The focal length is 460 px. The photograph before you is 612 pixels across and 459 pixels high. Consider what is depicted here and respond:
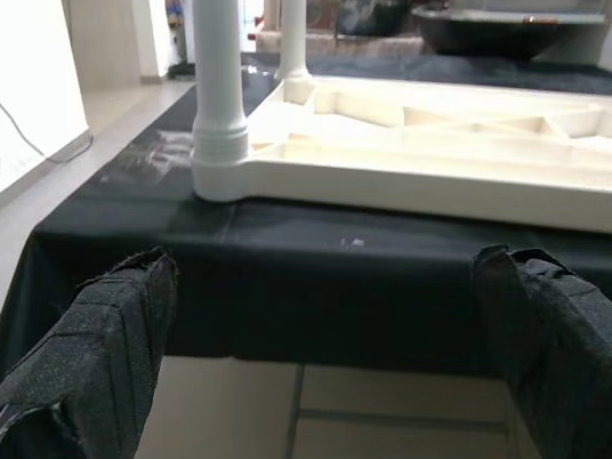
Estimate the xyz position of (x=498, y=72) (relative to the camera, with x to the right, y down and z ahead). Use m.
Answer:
(0.366, -0.299, 0.881)

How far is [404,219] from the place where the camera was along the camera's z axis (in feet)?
1.165

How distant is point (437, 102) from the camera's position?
0.597 meters

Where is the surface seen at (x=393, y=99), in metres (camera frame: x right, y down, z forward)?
(0.112, -0.166, 0.591)

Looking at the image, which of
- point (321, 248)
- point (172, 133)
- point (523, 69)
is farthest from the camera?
point (523, 69)

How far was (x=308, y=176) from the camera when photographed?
0.360 m

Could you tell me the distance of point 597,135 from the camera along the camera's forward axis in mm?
559

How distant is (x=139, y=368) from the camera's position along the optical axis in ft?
0.265

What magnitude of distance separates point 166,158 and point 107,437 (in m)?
0.420

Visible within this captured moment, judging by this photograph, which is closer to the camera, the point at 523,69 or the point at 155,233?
the point at 155,233

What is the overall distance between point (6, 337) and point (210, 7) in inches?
10.53

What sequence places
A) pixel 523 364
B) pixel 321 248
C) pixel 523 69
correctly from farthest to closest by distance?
1. pixel 523 69
2. pixel 321 248
3. pixel 523 364

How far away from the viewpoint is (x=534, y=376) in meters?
0.082

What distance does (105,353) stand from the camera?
0.068 metres

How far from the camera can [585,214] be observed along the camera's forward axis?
33.2cm

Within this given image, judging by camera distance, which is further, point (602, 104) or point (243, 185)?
point (602, 104)

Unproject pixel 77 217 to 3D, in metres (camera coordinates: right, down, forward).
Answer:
(-0.175, -0.009, 0.344)

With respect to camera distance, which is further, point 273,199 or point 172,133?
point 172,133

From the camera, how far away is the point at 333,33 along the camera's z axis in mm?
1315

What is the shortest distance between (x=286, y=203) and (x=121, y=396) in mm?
306

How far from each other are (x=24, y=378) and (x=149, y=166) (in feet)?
1.328

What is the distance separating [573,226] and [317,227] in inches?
7.24

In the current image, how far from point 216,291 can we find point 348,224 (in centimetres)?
11.0
